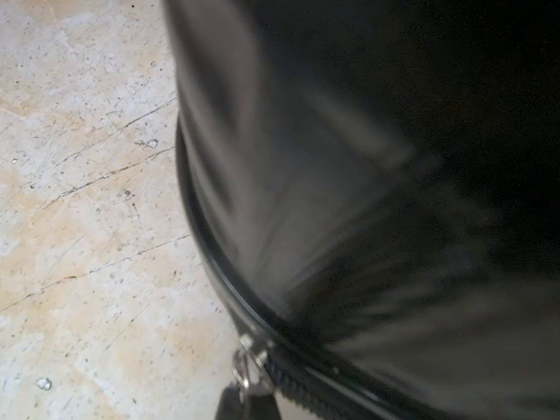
<question>pixel [212, 329] vs pixel [59, 55], which is further away</question>
<answer>Pixel [59, 55] is deeper.</answer>
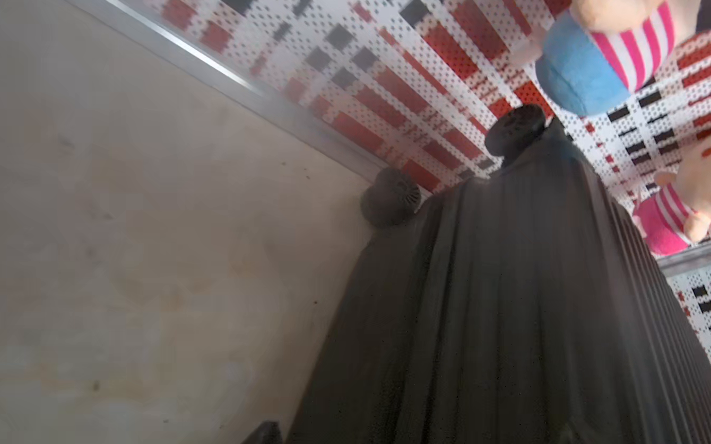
<question>pixel [177, 376] vs pixel [311, 265], which is further away</question>
<answer>Pixel [311, 265] is deeper.</answer>
